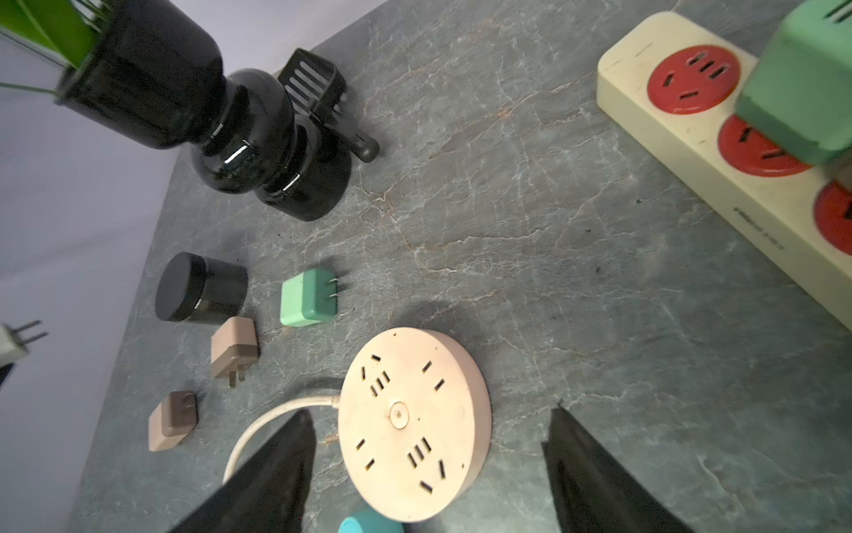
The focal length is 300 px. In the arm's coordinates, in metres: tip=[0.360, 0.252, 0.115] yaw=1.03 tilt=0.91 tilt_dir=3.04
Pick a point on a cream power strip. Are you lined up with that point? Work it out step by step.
Cream power strip: at (692, 153)
Spot straight below the gripper: (513, 401)
Gap right in the image ≈ 0.106 m
Gap up in the image ≈ 0.114 m
Image right, in the arm's axes = (cos(yaw), sin(yaw)) = (cos(1.03), sin(1.03)) = (0.515, 0.857)
Image up, in the arm's axes = (-sin(yaw), cos(yaw)) = (-0.857, 0.515)
Move = gap right × image right + gap up × image up = 0.106 × (0.515, 0.857) + 0.114 × (-0.857, 0.515) = (-0.043, 0.150) m
Goal = tip + move = (0.360, 0.252) + (-0.043, 0.150) = (0.317, 0.402) m
Length of the move = √((-0.043)² + 0.150²) = 0.156 m
Lined up (within 0.02 m)? 0.156 ≥ 0.02, so no
